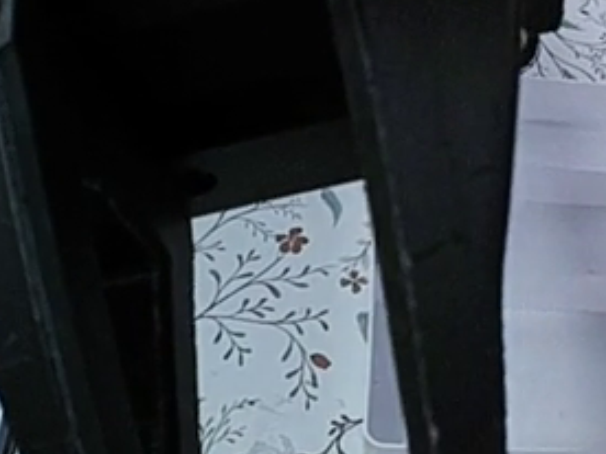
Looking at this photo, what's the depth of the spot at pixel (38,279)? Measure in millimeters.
approximately 66 mm
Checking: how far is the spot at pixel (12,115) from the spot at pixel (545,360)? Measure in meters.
approximately 0.356 m
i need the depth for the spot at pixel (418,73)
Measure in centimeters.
approximately 6.5 cm
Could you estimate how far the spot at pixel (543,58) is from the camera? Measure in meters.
approximately 0.548 m
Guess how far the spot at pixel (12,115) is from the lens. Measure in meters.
approximately 0.068 m
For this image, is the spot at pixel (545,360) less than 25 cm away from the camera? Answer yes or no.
no
